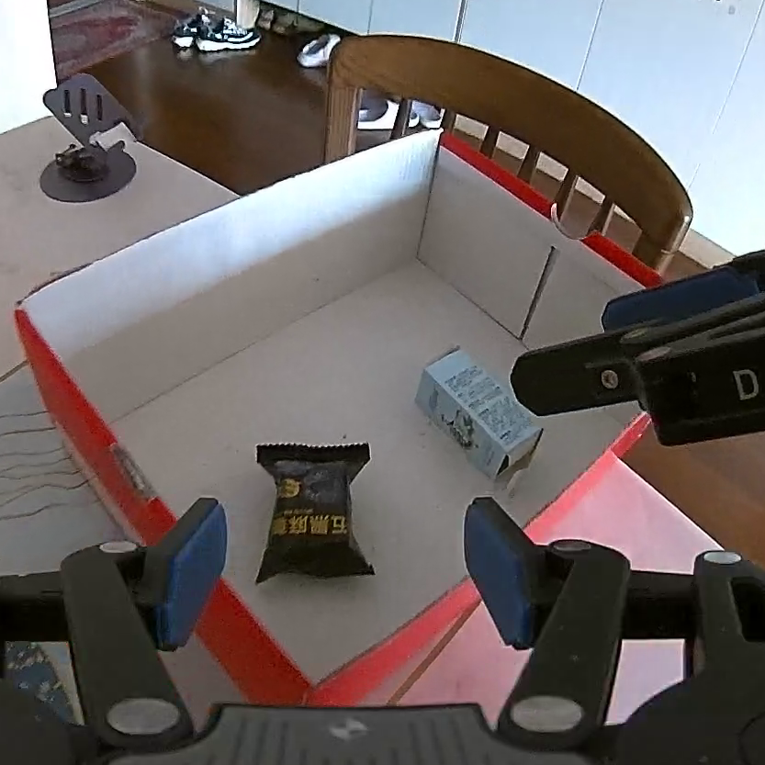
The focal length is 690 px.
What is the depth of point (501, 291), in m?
0.441
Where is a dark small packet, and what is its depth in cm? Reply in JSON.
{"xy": [309, 539], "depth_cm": 31.1}
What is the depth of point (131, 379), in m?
0.365
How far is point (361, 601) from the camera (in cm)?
31.9
